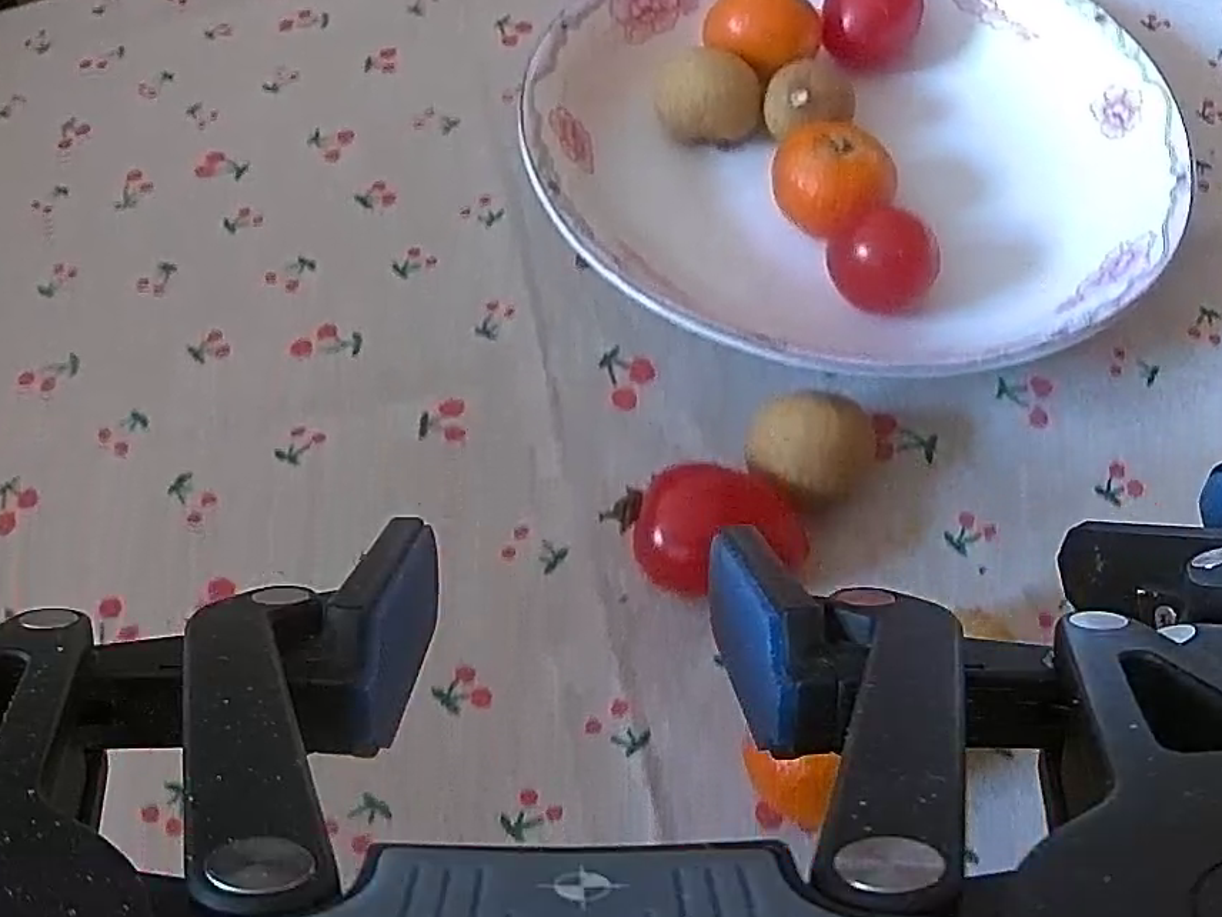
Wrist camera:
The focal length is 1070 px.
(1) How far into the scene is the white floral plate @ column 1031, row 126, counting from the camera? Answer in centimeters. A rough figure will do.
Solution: 30
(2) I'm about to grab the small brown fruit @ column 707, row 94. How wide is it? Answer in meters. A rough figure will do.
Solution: 0.03
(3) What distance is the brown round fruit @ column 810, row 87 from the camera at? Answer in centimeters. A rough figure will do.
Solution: 29
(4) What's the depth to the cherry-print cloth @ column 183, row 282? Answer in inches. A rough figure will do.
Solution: 12
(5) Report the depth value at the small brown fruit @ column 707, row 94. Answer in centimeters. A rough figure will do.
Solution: 29
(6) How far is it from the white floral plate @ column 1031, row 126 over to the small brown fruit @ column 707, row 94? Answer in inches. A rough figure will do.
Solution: 4
